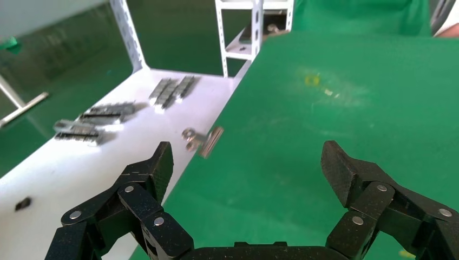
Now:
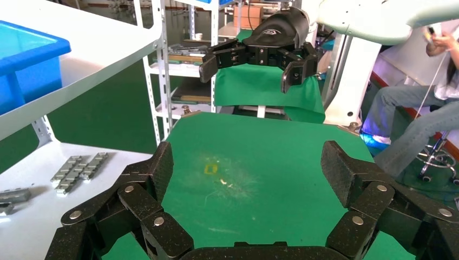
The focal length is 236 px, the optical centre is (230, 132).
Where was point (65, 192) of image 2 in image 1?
[163, 107]
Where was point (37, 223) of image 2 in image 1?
[143, 131]
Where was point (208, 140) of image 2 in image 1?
[304, 55]
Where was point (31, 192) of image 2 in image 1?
[134, 107]
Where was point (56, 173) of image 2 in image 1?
[152, 92]
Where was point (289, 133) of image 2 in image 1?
[403, 47]
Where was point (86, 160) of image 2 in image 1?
[175, 82]
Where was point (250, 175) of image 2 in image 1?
[359, 86]
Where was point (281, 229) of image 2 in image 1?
[408, 138]
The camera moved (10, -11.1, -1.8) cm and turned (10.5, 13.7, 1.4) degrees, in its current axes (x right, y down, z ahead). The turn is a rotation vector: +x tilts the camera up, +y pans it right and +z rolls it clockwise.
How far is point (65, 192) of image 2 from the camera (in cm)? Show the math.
Match in image 1: (163, 107)
Lens distortion: small
Without the rotation = (163, 107) rotated by (-10.5, -13.7, -1.4) degrees = (96, 153)
Disparity in y = 153 - 192 = -39 px
Pixels from centre = 153 - 132 = 21 px
Depth = (focal length * move down - pixels from centre * move ahead) / disparity = (236 * (-11.1) - 21 * (-1.8)) / (-39) = (-2619.6 - (-37.8)) / (-39) = -2581.8 / (-39) = 66.2 cm
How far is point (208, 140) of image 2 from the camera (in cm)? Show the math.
Match in image 1: (304, 55)
Lens distortion: small
Without the rotation = (304, 55) rotated by (-10.5, -13.7, -1.4) degrees = (242, 102)
Disparity in y = 102 - 140 = -38 px
Pixels from centre = 102 - 132 = -30 px
Depth = (focal length * move down - pixels from centre * move ahead) / disparity = (236 * (-11.1) - (-30) * (-1.8)) / (-38) = (-2619.6 - 54) / (-38) = -2673.6 / (-38) = 70.4 cm
